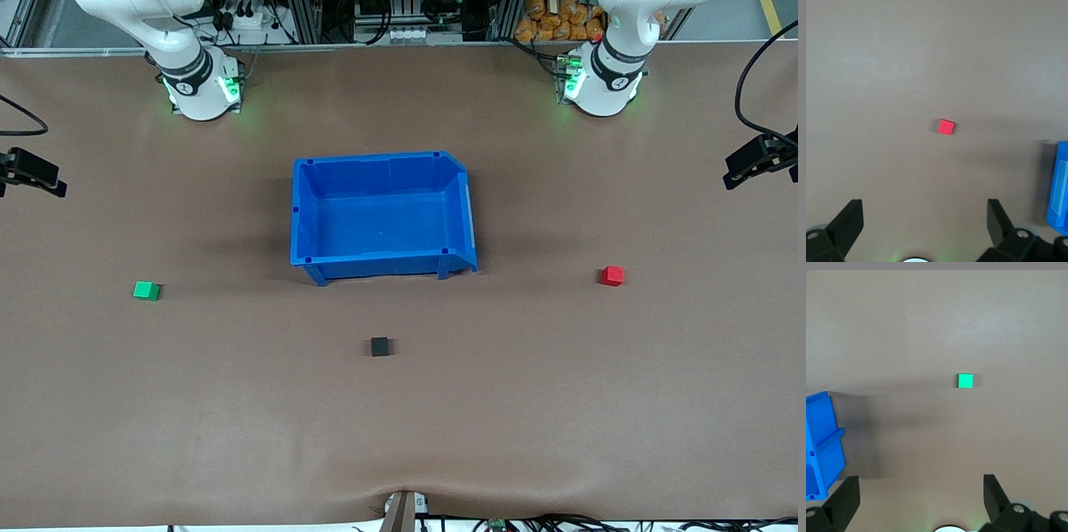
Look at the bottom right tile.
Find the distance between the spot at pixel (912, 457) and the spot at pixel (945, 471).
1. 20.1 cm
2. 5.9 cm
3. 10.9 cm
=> 3. 10.9 cm
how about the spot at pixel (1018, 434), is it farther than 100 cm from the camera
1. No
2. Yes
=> 1. No
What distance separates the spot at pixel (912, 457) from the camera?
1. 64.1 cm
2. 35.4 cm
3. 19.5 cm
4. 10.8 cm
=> 1. 64.1 cm
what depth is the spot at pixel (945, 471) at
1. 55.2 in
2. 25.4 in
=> 2. 25.4 in
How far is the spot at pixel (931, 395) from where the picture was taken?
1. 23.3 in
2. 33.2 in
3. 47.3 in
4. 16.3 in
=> 1. 23.3 in
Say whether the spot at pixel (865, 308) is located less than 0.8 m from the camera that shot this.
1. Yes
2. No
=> 1. Yes
